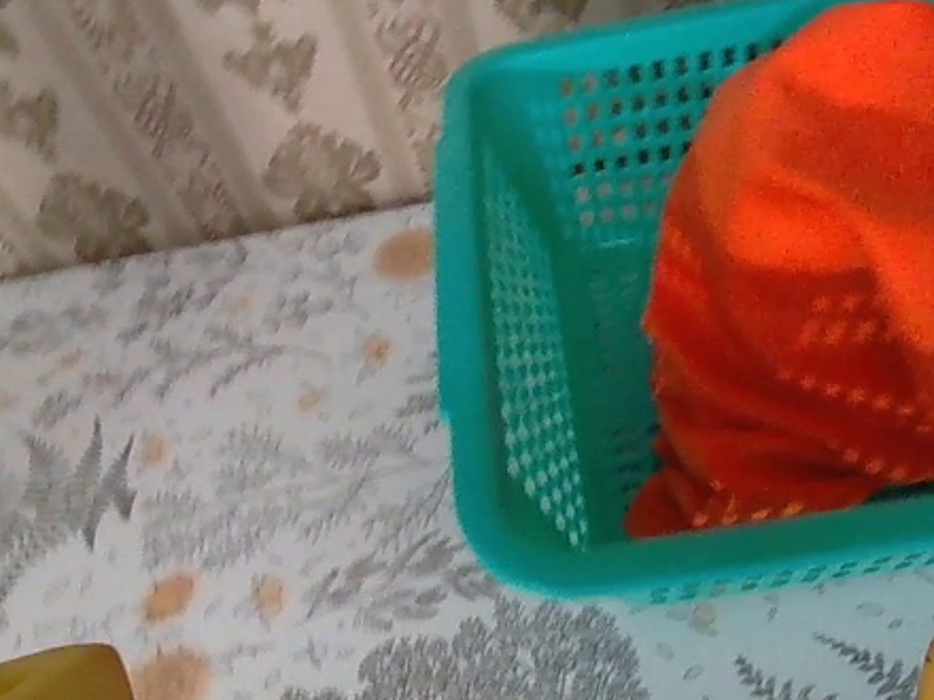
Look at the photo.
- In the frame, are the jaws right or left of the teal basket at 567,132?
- left
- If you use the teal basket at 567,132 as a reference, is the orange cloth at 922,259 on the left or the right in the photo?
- right
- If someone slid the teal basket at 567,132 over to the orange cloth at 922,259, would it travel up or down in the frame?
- down
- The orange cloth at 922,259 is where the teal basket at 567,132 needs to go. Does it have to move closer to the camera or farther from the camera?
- closer
